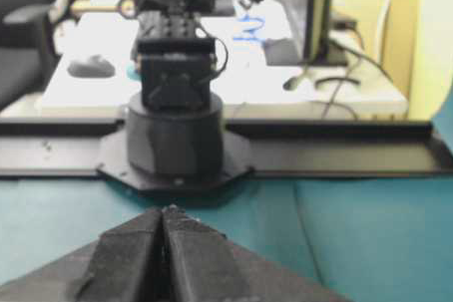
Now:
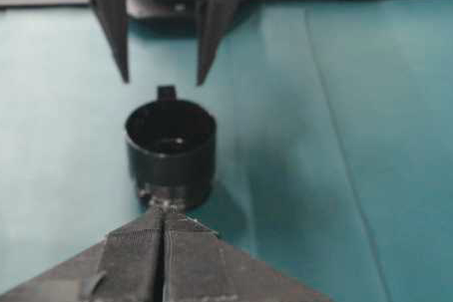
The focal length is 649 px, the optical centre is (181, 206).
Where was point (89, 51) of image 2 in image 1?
[94, 217]
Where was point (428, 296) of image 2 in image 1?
out of view
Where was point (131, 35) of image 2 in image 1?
[133, 204]
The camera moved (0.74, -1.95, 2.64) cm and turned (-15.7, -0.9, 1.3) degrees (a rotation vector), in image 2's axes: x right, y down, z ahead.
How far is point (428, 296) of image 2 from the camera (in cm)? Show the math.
In image 1: out of view, so can't triangulate
Estimated depth: about 45.3 cm
